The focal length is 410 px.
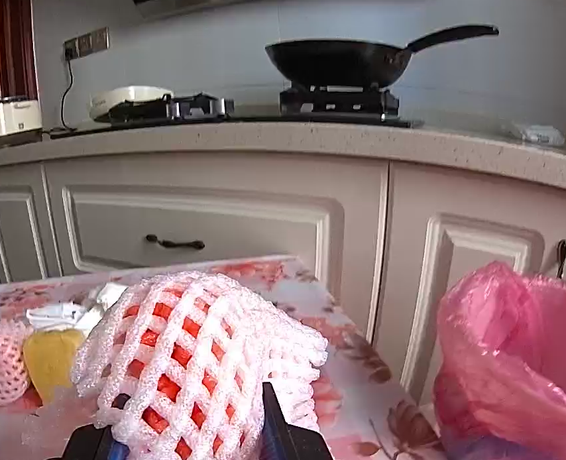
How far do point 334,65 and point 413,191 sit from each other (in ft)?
1.081

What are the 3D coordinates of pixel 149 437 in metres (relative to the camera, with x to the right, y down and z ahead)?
(-0.030, 0.048, 0.082)

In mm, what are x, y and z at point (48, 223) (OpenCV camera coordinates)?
(-565, -31, 880)

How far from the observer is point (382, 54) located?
2.302ft

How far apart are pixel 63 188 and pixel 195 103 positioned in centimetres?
40.8

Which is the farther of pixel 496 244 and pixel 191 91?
pixel 191 91

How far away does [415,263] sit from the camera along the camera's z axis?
0.571 m

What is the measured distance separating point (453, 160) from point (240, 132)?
0.302 meters

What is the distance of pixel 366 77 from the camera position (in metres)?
0.746

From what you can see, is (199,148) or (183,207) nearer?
(199,148)

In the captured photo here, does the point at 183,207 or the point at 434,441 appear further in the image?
the point at 183,207

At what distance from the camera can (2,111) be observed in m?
1.208

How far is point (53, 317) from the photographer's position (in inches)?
13.47

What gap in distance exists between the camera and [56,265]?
91.4 centimetres

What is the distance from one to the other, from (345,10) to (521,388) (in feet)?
3.503

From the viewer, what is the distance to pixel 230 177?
64.9 centimetres

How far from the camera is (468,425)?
0.252 metres

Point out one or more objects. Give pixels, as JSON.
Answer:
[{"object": "white foam fruit net", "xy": [192, 388]}]
